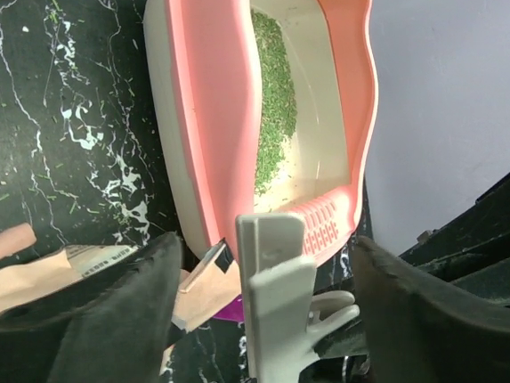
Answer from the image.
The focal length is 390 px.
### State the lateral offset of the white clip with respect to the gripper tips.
0.9 cm to the right

